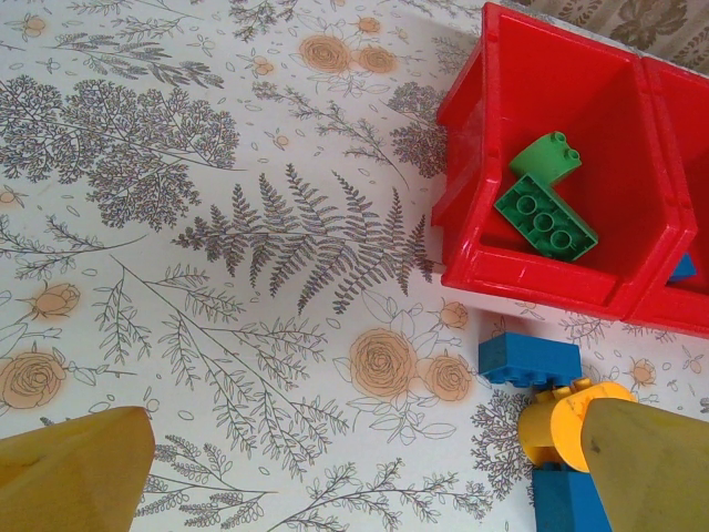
Tell me the distance from the viewpoint to the blue brick at column 531, row 361. Answer in mm. No need to be exact.

~237 millimeters.

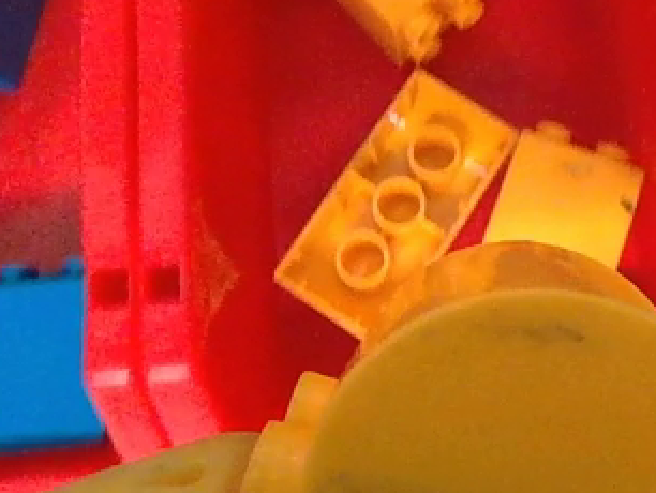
Tell me the distance from the viewpoint to the rounded yellow lego at column 513, row 408. Answer in mm. No need to be exact.

~66 millimeters.

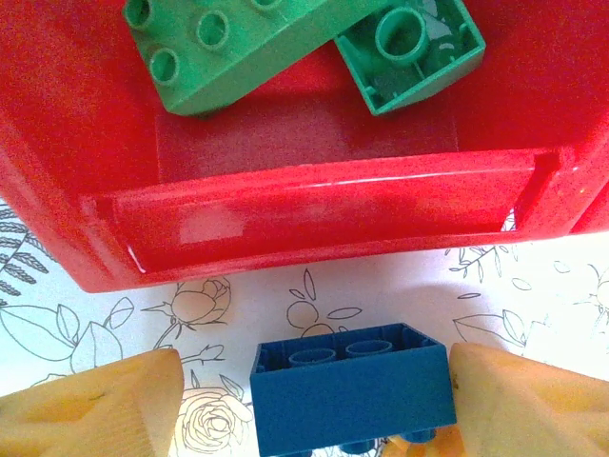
Tell me the distance from the viewpoint to the blue brick at column 350, row 386. Answer in mm. No need to be exact.

~87 millimeters.

